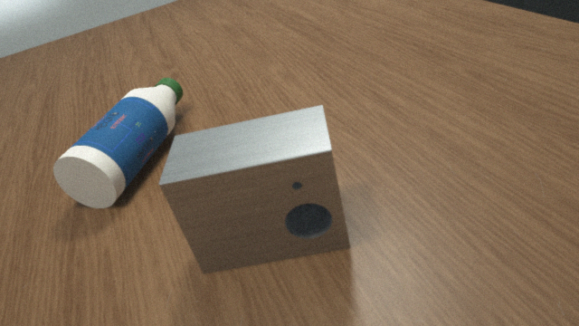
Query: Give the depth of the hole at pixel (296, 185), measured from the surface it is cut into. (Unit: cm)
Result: 0.5 cm.
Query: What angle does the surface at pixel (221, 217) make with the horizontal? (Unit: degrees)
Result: 90 deg.
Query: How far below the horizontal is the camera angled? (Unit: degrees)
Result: 35 deg.
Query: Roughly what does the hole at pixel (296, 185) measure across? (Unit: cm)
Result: 0.6 cm.
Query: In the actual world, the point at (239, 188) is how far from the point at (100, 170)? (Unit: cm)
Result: 15.8 cm.
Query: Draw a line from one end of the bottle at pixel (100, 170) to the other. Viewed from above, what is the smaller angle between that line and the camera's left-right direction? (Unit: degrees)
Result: 76 deg.
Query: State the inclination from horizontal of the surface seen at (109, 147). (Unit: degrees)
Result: 46 deg.
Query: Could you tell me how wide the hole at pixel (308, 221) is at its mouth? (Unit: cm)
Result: 2.9 cm.
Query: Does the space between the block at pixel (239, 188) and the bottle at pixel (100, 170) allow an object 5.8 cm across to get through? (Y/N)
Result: Y.
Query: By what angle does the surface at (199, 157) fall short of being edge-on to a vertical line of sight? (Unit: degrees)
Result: 90 deg.
